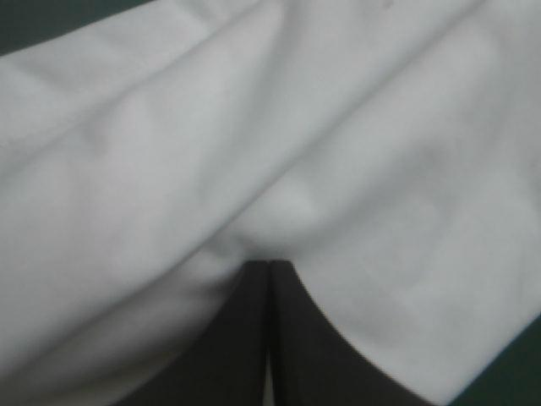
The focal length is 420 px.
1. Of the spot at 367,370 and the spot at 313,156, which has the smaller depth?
spot at 367,370
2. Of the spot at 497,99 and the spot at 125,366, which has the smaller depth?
spot at 125,366
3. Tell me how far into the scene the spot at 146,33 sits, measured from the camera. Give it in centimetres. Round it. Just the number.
11
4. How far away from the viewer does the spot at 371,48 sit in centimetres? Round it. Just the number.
13
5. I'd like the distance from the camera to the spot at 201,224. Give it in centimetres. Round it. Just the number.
11
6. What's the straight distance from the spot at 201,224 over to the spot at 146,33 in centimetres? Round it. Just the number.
5
